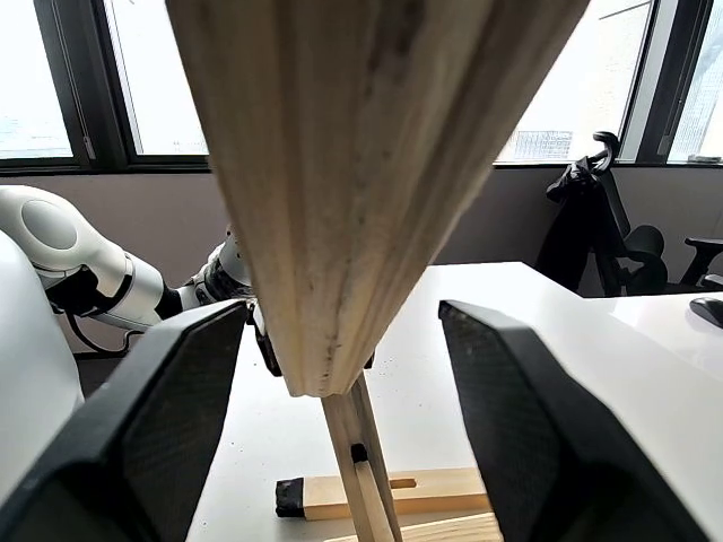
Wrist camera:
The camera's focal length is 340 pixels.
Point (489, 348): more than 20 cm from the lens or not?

nope

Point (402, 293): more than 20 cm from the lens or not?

nope

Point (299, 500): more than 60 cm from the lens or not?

nope

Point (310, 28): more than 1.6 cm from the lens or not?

yep

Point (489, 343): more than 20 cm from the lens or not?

nope

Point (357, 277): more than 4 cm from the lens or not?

yep

